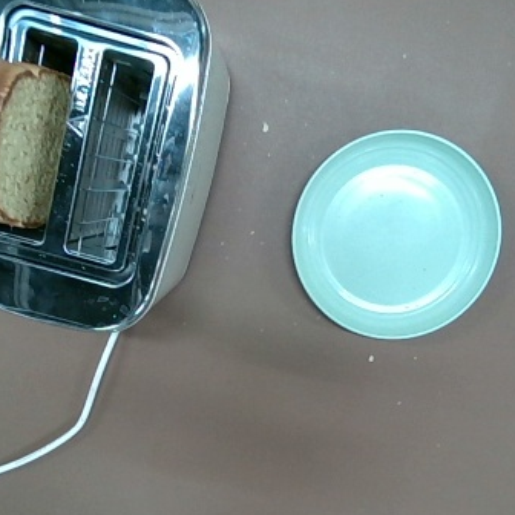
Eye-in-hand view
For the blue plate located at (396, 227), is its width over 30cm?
no

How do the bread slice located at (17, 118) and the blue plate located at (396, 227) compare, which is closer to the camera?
The bread slice is closer to the camera.

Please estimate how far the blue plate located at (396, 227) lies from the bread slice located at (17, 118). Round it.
Somewhere around 0.36m.

